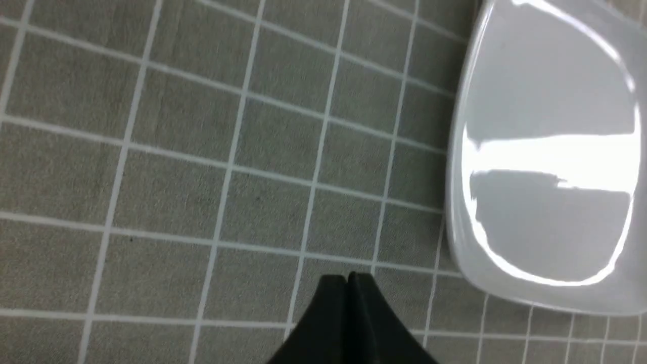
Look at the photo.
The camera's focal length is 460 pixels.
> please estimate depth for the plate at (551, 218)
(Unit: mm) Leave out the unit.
325
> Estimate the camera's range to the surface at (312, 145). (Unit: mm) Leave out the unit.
238
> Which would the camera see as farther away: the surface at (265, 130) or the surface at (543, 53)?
surface at (543, 53)
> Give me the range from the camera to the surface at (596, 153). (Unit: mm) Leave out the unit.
349
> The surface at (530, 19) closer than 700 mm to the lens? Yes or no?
yes
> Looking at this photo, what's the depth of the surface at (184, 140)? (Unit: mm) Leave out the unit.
207
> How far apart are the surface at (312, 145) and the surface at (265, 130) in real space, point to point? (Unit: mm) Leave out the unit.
27
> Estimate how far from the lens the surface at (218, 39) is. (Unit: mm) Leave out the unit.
215
